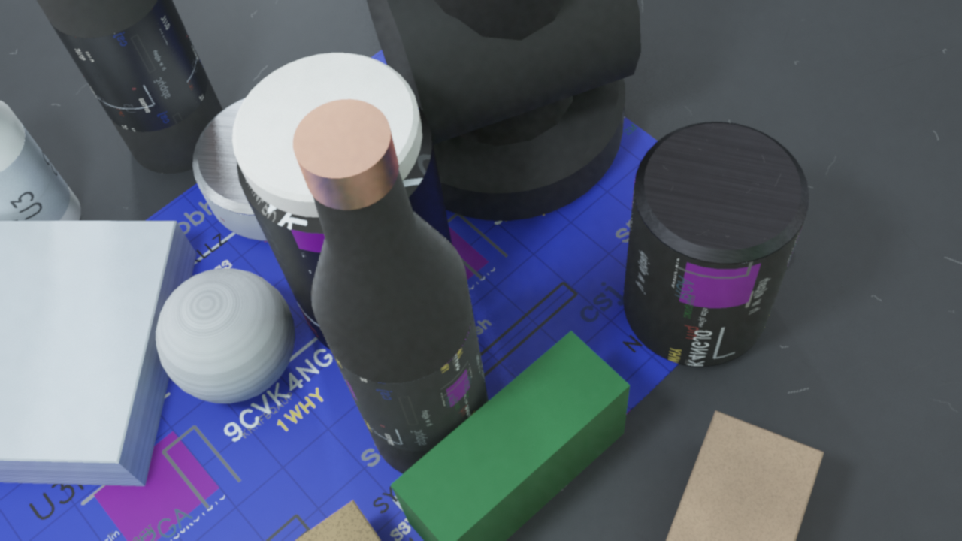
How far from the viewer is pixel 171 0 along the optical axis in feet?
1.736

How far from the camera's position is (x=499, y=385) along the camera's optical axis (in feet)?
1.675

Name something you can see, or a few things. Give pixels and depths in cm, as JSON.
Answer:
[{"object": "ball", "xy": [225, 335], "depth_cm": 46.6}, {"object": "can", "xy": [710, 240], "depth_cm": 41.7}]

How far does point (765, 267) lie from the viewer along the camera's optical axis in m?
0.425

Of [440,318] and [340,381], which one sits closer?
[440,318]

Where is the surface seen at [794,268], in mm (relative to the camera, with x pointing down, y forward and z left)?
(-1, 534, -166)

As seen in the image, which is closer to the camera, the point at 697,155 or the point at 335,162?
the point at 335,162

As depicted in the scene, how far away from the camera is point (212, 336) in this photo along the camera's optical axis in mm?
466

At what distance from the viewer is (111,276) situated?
51.9 cm

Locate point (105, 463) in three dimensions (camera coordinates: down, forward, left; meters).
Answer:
(0.090, 0.470, 0.175)

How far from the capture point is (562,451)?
0.438 m

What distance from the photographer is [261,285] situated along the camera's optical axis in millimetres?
489

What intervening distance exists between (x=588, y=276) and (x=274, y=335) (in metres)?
0.168

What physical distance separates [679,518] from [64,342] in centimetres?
30.9

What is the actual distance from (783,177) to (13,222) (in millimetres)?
397

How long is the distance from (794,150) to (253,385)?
0.325m

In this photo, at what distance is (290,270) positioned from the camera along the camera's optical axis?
0.453 m

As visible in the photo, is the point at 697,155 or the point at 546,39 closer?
the point at 697,155
